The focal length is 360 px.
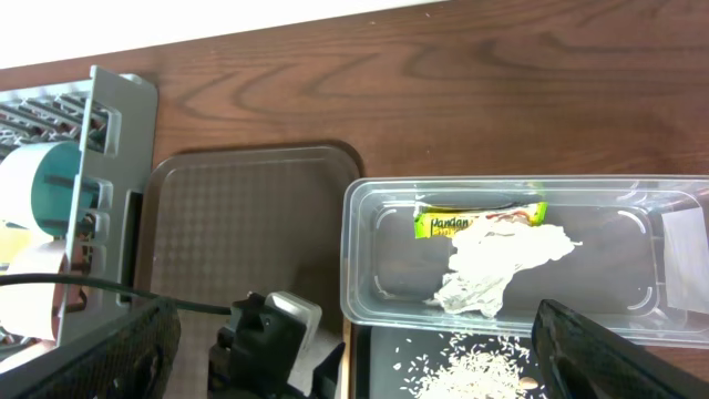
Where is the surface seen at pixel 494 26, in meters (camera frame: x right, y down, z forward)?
(0.179, -0.215, 0.446)

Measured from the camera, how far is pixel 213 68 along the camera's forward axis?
1.711 ft

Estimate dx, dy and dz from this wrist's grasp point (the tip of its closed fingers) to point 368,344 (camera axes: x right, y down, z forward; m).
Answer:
(0.019, 0.129, 0.309)

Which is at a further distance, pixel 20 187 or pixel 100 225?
pixel 100 225

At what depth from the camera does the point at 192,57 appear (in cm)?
53.4

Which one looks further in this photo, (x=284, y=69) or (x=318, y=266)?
(x=284, y=69)

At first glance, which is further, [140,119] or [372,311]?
[140,119]

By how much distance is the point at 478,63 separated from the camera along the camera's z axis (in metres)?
0.441

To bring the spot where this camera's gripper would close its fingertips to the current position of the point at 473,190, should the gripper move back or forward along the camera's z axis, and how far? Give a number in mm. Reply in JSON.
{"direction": "forward", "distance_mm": 253}

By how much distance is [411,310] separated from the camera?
384mm

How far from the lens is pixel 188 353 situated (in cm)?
44.5

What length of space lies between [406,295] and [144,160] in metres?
0.400

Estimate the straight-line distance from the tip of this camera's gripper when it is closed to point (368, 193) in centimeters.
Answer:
25.5

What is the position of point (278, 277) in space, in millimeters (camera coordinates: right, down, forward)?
(-90, 98, 445)

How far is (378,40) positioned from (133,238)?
16.56 inches

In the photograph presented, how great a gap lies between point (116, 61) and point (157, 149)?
0.585 feet

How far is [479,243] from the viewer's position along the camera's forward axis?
377 mm

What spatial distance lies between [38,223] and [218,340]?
264 millimetres

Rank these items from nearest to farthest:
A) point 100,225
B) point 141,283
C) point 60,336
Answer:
point 60,336
point 100,225
point 141,283

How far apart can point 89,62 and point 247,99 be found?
298mm

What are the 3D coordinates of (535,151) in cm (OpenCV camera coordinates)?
(21.0, -5.3, 40.8)

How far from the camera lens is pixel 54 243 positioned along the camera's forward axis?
0.402 meters

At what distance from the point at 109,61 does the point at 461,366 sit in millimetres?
667

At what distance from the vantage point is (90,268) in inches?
16.78

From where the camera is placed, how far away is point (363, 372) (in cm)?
39.7

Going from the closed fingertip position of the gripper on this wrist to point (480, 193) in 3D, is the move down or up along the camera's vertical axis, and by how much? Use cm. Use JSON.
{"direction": "up", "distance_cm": 3.9}

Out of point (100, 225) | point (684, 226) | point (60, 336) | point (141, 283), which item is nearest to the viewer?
point (684, 226)
